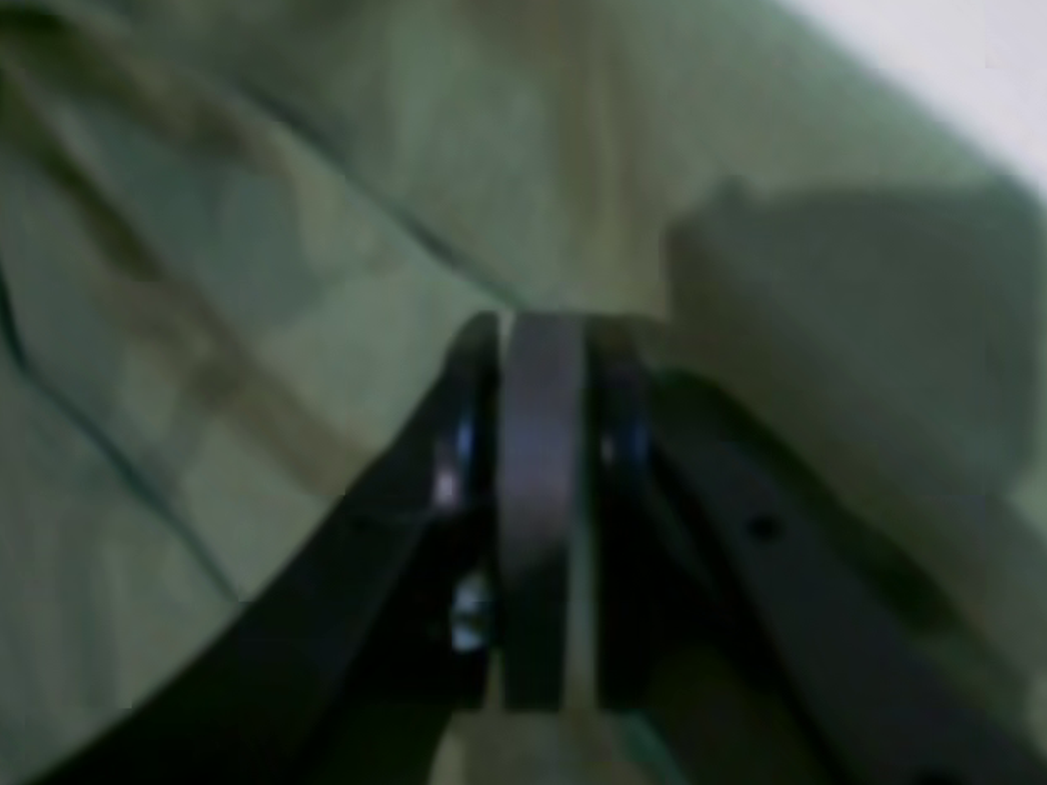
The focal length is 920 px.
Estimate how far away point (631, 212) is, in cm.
13.6
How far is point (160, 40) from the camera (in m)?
0.176
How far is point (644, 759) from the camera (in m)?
0.142
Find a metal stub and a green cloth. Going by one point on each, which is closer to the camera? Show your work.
Metal stub: at (547, 369), depth ~ 9.6 cm
Green cloth: at (392, 94), depth ~ 15.3 cm
Depths: 9.6 < 15.3
Closer: metal stub
